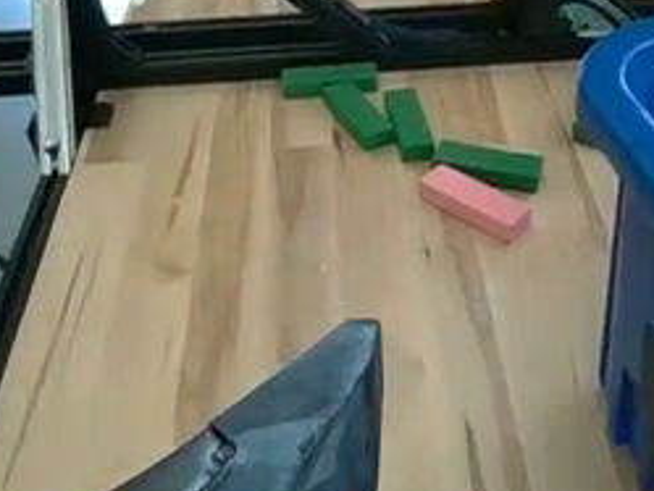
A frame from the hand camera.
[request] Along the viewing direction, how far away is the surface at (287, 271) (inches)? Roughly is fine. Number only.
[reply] 21
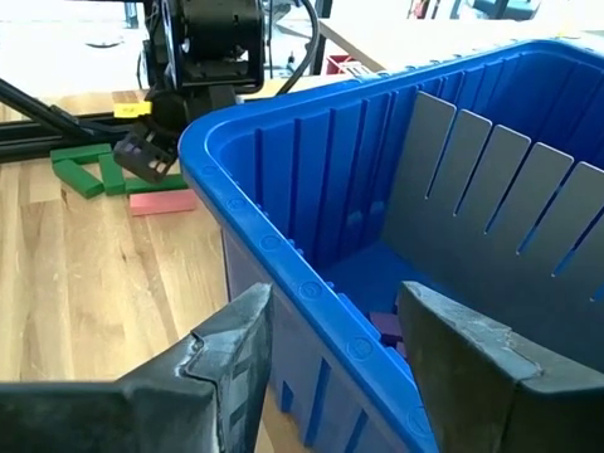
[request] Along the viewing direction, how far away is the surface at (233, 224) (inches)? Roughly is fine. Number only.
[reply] 8
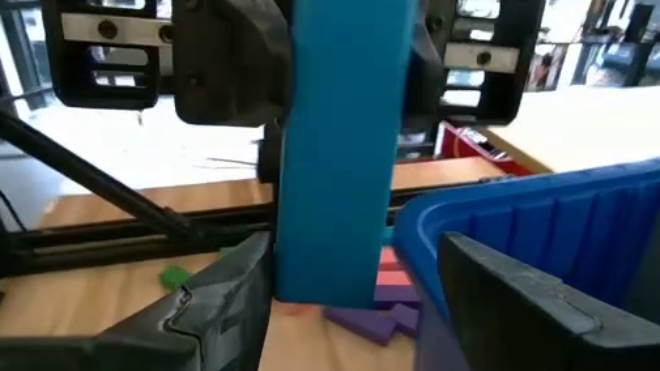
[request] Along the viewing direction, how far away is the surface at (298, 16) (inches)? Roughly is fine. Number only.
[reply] 3
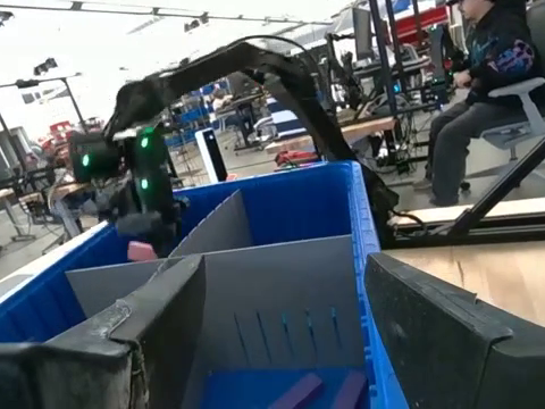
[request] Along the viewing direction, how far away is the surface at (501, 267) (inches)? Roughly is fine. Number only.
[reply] 23
